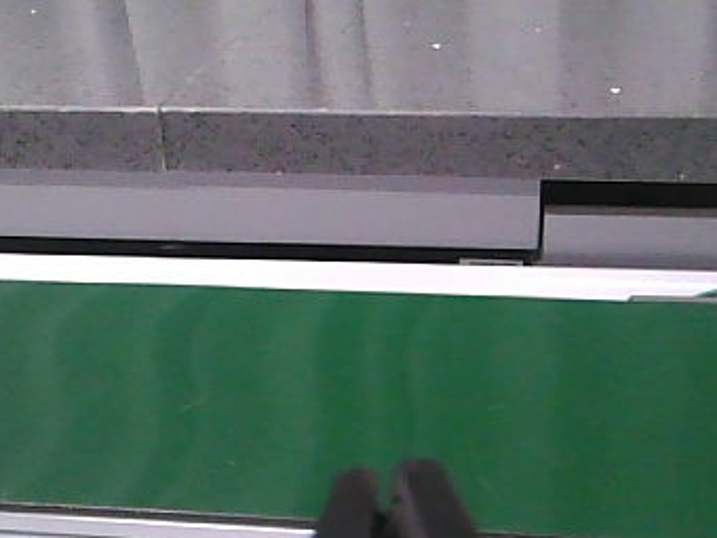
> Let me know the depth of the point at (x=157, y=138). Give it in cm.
60.7 cm
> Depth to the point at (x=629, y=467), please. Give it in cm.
32.2 cm
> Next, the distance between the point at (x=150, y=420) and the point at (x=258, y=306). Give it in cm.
8.6 cm
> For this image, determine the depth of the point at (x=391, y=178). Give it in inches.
24.1 in
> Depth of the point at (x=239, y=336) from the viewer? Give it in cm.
40.6 cm
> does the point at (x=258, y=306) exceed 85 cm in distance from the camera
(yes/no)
no
